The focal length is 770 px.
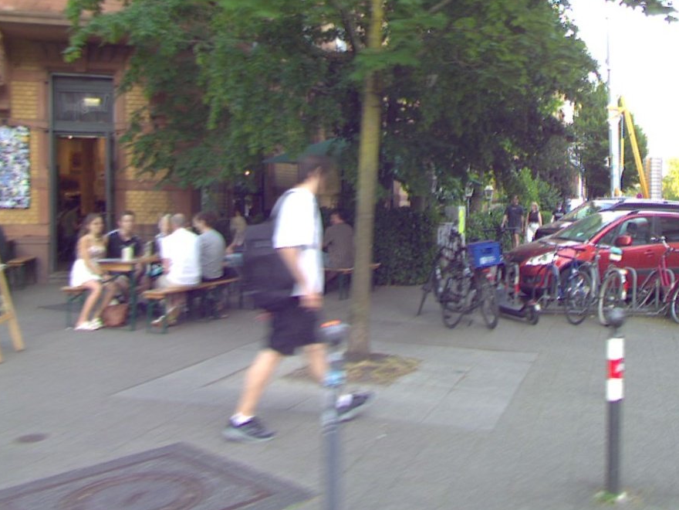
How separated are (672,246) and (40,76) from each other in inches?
437

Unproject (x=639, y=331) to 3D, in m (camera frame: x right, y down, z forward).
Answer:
(3.66, 0.89, 9.10)

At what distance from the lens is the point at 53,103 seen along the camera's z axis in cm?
1508

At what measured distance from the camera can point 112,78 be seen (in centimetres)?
1443

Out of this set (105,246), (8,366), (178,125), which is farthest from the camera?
(178,125)

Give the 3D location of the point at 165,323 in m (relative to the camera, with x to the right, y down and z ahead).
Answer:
(-1.93, 0.73, 8.85)

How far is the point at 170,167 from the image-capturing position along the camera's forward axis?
12.1m

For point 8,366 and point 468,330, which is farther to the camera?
point 468,330

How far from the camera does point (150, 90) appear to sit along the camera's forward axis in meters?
11.8

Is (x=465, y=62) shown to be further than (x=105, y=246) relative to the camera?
No

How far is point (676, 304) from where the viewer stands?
37.4ft

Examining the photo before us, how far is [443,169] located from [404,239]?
2.12 metres

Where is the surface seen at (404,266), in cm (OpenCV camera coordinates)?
(121, 19, 1388)

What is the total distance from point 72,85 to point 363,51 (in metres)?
9.78

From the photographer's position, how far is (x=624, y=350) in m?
7.85

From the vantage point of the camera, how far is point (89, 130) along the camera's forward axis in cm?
1455

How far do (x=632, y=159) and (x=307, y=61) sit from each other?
62626 mm

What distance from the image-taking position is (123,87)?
42.3ft

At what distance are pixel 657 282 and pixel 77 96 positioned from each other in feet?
35.0

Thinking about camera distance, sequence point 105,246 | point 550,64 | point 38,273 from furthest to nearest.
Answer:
point 38,273, point 105,246, point 550,64

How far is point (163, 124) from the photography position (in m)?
12.5

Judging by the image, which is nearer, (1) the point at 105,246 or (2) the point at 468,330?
(2) the point at 468,330

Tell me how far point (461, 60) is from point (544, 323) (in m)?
3.31
